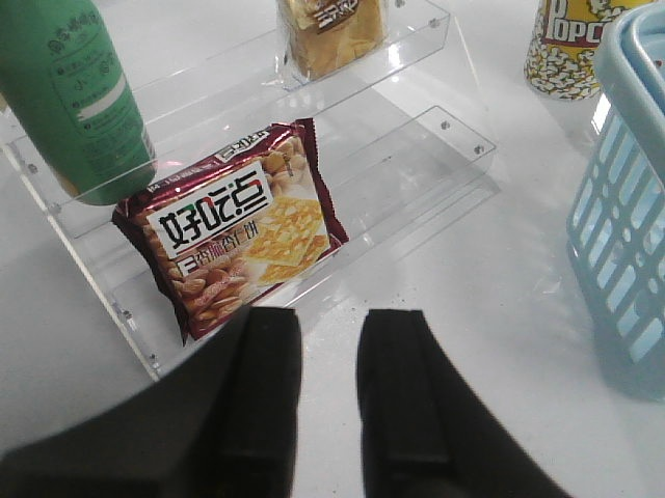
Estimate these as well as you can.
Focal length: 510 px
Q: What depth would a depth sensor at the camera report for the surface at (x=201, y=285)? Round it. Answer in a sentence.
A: As far as I can tell, the surface at (x=201, y=285) is 34 cm from the camera.
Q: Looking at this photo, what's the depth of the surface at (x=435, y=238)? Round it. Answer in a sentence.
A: In this image, the depth of the surface at (x=435, y=238) is roughly 44 cm.
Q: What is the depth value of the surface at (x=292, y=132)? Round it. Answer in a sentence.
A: Along the camera's viewing axis, the surface at (x=292, y=132) is 34 cm out.
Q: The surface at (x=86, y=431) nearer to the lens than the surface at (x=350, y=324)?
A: yes
